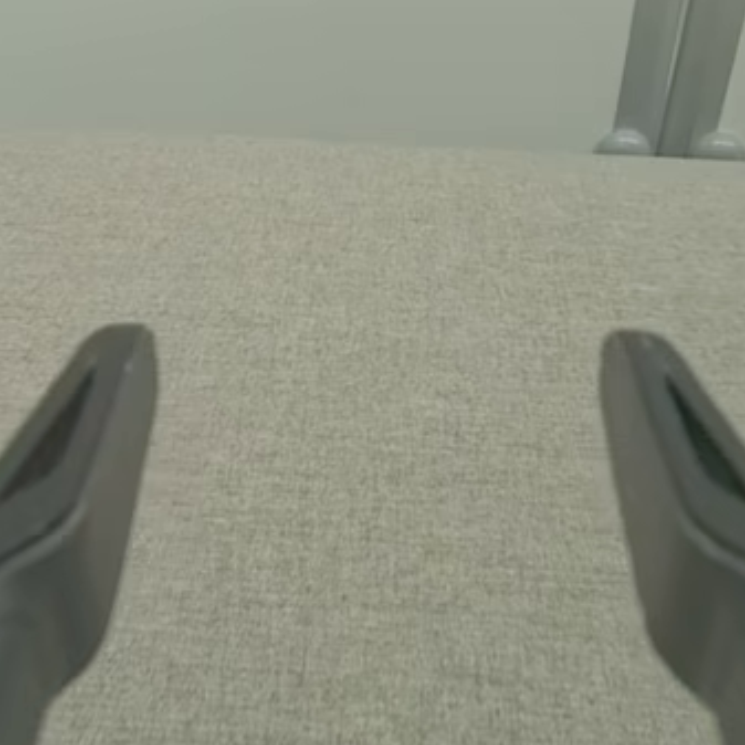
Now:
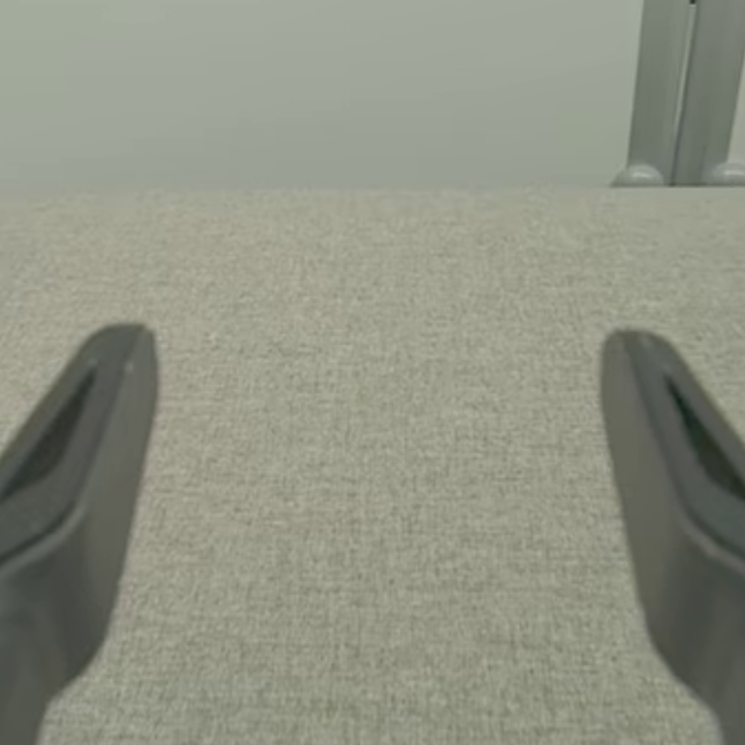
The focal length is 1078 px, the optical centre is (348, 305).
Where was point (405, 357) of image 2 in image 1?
[373, 334]
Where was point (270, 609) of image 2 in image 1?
[205, 622]
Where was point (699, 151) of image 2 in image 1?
[689, 117]
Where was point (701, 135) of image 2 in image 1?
[693, 100]
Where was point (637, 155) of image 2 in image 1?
[624, 118]
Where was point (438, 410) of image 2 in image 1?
[406, 397]
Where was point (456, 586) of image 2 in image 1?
[417, 606]
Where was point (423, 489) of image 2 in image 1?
[385, 489]
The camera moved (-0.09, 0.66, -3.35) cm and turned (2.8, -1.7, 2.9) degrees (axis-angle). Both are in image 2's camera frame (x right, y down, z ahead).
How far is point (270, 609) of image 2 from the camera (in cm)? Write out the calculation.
Same point in image 1: (205, 622)
Lens distortion: small
With the camera's turn undone = (205, 622) rotated by (-2.8, 1.7, -2.9) degrees = (253, 685)
Parallax in y = 685 - 609 = 76 px
Pixels from centre = 685 - 305 = 380 px
Depth = (focal length * move down - pixels from centre * move ahead) / parallax = (1078 * 0.66 - 380 * (-3.35)) / 76 = (711.48 - (-1273)) / 76 = 1984.48 / 76 = 26.1 cm
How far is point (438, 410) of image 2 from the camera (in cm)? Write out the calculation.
Same point in image 1: (406, 397)
Lens distortion: small
With the camera's turn undone = (406, 397) rotated by (-2.8, 1.7, -2.9) degrees = (444, 447)
Parallax in y = 447 - 410 = 37 px
Pixels from centre = 447 - 305 = 142 px
Depth = (focal length * move down - pixels from centre * move ahead) / parallax = (1078 * 0.66 - 142 * (-3.35)) / 37 = (711.48 - (-475.7)) / 37 = 1187.18 / 37 = 32.1 cm
